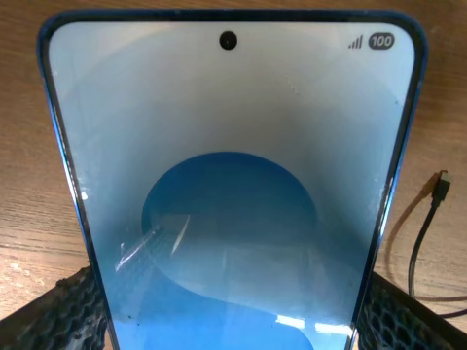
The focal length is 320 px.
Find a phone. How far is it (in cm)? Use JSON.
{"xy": [232, 111], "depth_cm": 6.7}
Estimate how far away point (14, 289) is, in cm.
29.9
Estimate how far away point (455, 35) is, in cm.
25.3
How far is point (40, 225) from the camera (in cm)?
28.2
